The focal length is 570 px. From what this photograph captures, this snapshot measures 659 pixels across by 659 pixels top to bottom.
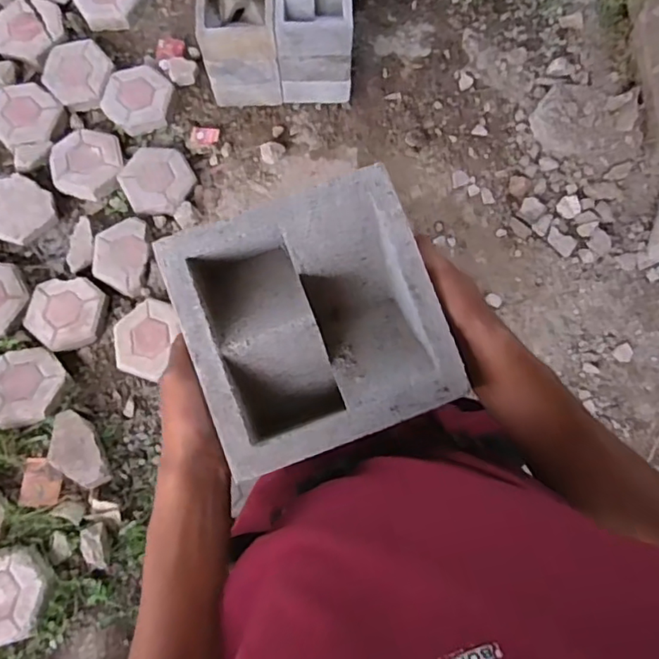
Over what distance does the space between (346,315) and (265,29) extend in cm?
122.0

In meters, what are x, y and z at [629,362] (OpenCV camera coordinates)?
(0.811, 0.089, 1.532)

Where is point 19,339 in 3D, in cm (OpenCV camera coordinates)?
(-81.8, 2.5, 149.3)

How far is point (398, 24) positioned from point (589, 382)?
1.241 meters

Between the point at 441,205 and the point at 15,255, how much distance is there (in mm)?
1201

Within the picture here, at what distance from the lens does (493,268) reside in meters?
1.627

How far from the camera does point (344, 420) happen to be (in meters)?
0.440

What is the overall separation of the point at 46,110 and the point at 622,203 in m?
1.706

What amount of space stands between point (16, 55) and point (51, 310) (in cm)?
82.7

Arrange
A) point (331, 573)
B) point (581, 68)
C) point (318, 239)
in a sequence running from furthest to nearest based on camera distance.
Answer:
point (581, 68) > point (318, 239) > point (331, 573)

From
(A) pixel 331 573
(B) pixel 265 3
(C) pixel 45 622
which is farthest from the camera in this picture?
(B) pixel 265 3

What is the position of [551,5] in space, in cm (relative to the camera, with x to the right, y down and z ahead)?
(68.1, -99.4, 173.5)

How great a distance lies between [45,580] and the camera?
4.077ft

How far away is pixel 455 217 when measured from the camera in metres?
1.625

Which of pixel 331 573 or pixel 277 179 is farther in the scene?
pixel 277 179

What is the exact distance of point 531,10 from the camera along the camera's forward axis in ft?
5.747

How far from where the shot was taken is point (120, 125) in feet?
5.477

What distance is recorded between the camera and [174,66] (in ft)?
5.577

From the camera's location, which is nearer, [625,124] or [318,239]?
[318,239]

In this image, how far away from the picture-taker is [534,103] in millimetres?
1692

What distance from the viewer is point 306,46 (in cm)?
146.8

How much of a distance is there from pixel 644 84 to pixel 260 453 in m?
1.626
